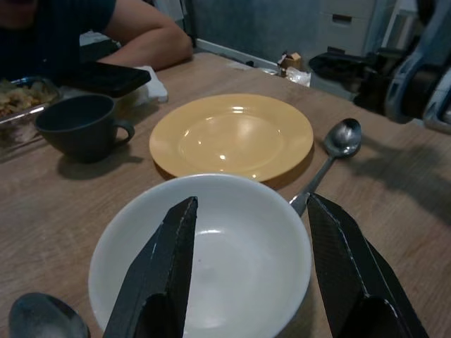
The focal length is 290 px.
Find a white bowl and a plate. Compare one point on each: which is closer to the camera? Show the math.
White bowl: at (252, 256), depth: about 22.8 cm
Plate: at (251, 136), depth: about 39.0 cm
Comparison: 22.8 < 39.0
Closer to the camera: white bowl
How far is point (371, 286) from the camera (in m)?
0.067
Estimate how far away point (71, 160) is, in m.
0.389
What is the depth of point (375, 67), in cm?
26.6
